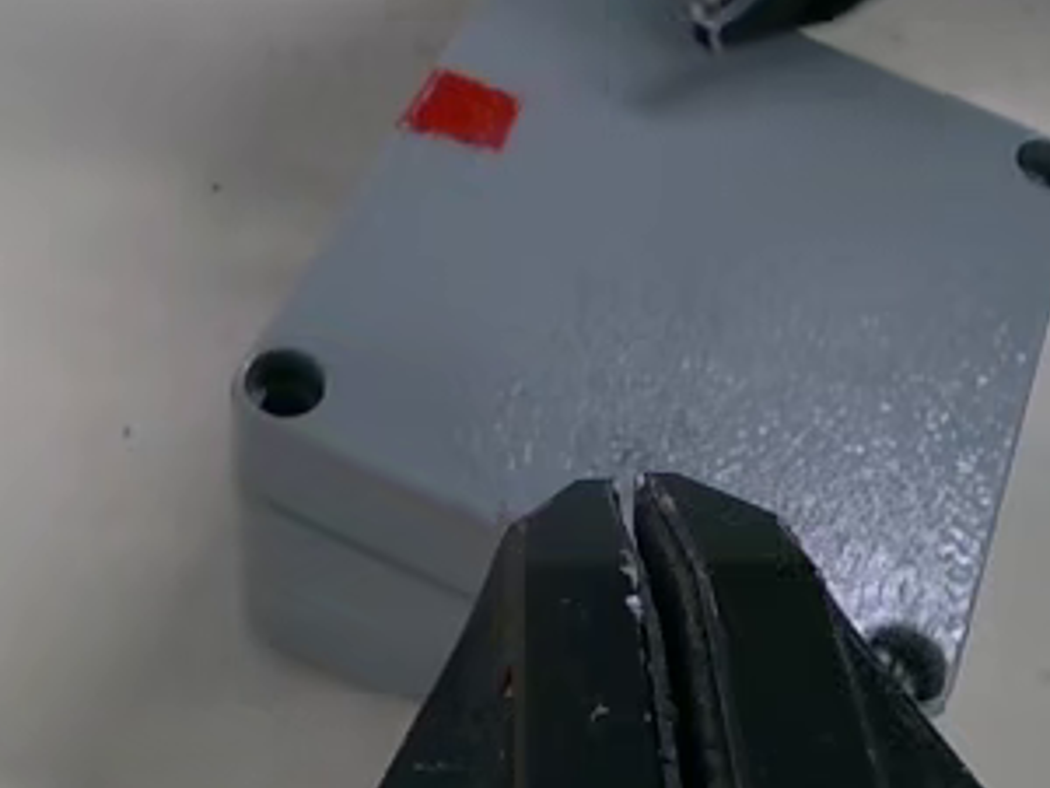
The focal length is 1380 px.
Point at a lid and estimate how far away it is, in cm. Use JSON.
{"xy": [722, 288], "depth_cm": 13.9}
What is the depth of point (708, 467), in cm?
12.8
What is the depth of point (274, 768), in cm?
16.1
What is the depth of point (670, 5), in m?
0.158
